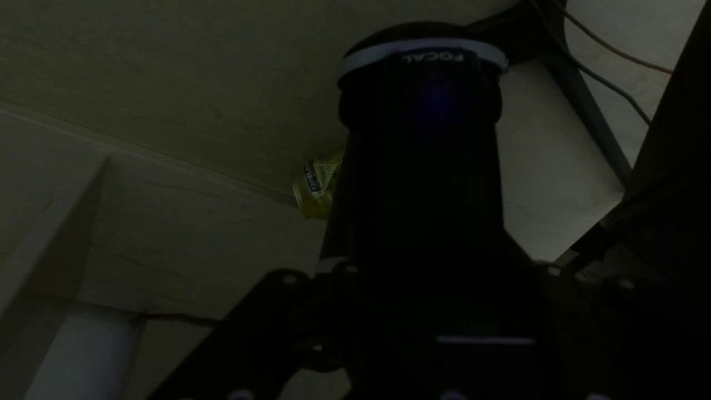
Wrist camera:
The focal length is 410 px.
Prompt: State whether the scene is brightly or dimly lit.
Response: dimly lit

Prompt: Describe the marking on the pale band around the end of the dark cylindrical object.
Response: the word FOCAL, upside down

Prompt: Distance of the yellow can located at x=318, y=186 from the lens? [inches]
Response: 16.8

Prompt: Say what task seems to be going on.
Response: The task is unclear, but the gripper may be about to pick up the yellow item near it.

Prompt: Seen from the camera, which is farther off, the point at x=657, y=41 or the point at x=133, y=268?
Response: point at x=133, y=268

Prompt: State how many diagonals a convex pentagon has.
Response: A convex pentagon has five diagonals.

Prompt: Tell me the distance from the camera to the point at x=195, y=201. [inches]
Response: 18.6

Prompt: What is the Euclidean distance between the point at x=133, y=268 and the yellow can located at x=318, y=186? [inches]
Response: 11.2

